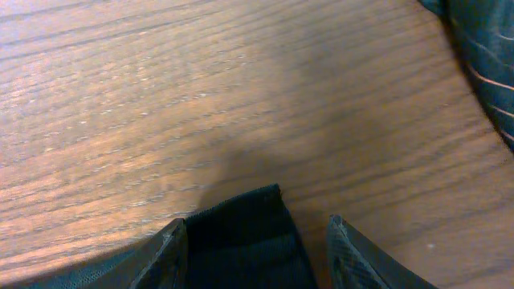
1. How far do the fingertips need to slide left or right to match up with the fabric seen at 479,18?
0.090 metres right.
2. Measured only along the gripper's pointing direction, how far away from the fingertips is the fabric seen at 479,18?
0.045 metres.
